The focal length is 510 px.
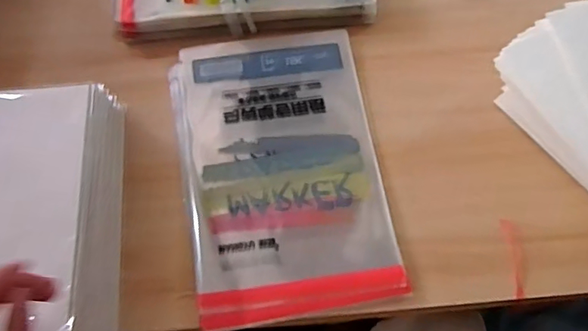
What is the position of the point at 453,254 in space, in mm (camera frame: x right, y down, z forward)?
(171, 95, 553)

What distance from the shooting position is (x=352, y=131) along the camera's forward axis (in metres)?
0.600

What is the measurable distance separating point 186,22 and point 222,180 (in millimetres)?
215

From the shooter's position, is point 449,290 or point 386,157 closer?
point 449,290

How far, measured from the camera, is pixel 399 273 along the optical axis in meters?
0.527

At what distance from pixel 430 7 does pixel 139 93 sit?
398 millimetres

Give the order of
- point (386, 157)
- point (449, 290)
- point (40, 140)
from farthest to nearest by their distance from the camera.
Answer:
1. point (386, 157)
2. point (449, 290)
3. point (40, 140)

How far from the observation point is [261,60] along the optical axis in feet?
2.097

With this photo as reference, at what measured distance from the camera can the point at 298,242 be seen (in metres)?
0.552

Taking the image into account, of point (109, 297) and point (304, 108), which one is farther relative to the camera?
point (304, 108)

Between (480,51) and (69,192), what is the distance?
51.2 cm

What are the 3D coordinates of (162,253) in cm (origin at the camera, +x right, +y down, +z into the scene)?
(-14.4, 9.5, 55.0)

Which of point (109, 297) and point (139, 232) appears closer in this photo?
point (109, 297)

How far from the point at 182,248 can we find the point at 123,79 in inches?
9.54

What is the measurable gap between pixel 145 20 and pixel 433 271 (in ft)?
1.487

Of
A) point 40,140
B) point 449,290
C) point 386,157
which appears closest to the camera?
point 40,140

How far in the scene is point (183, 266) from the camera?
541 mm

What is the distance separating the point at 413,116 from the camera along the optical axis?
61.7 cm

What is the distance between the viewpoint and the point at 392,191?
1.892 ft

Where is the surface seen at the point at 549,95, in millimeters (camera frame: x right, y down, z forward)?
(261, -71, 528)

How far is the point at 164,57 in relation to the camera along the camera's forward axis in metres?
0.647

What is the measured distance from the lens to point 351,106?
2.010 ft

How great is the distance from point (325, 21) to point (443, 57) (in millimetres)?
157
